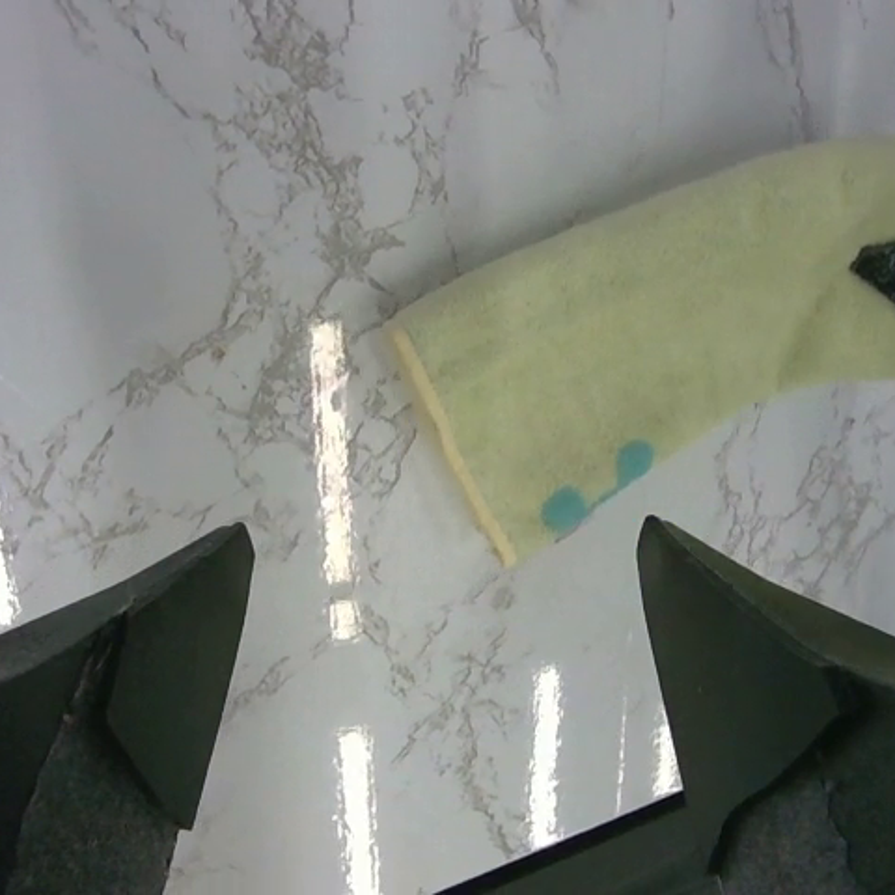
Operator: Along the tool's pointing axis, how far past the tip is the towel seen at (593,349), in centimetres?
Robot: About 14.2 centimeters along the axis.
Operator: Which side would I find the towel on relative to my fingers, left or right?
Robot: From what I can see, right.
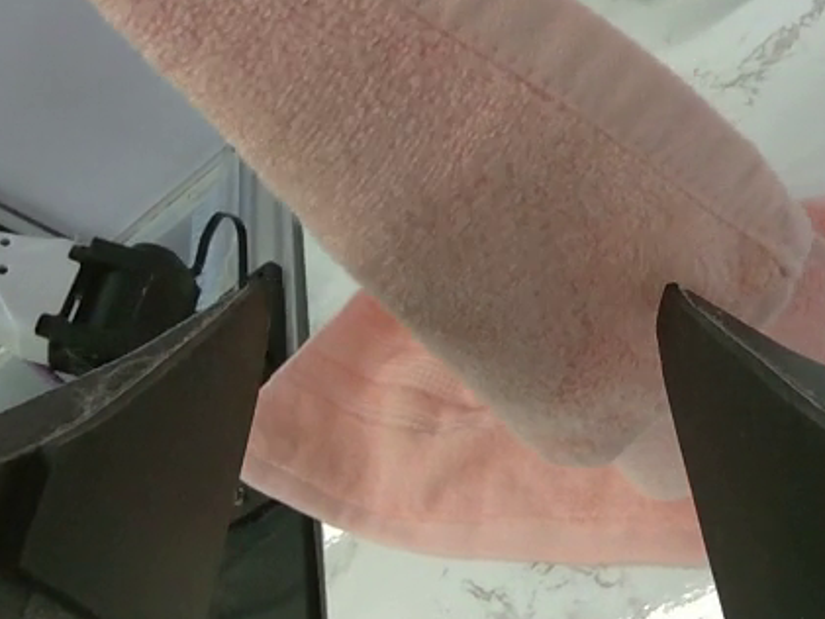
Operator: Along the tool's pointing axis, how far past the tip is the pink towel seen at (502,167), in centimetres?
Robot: About 1.9 centimeters along the axis.
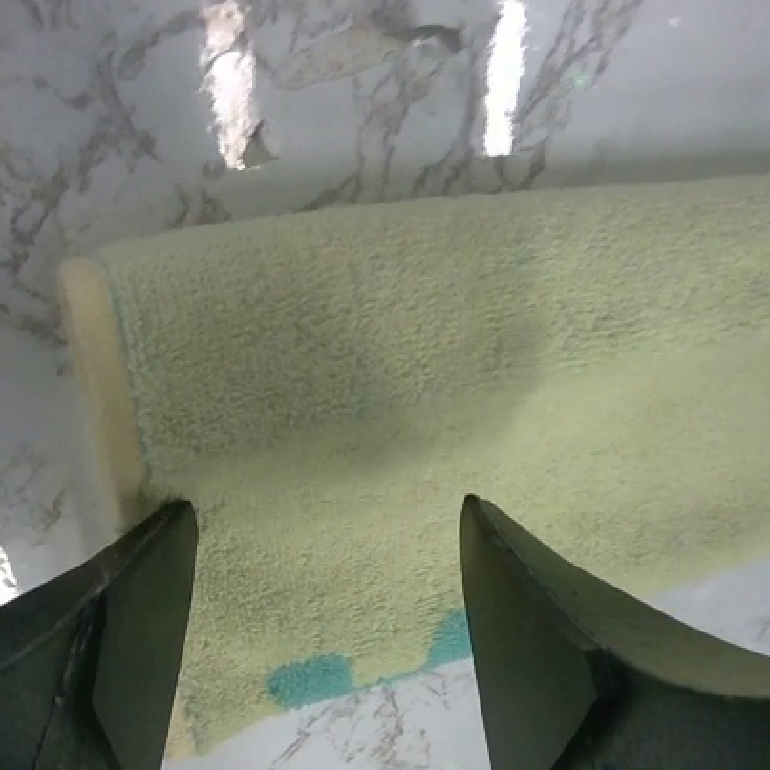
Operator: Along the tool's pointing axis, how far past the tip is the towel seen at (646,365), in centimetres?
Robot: About 4.1 centimeters along the axis.
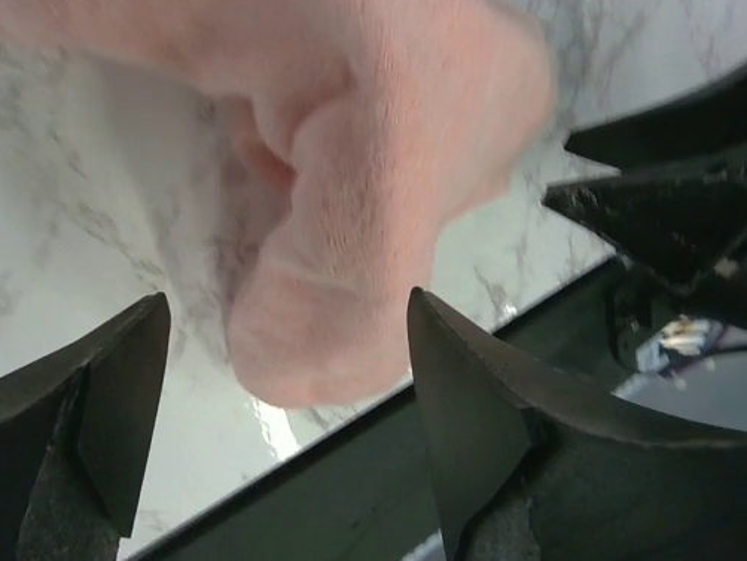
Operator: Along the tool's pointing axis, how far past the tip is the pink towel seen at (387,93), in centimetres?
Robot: About 5.2 centimeters along the axis.
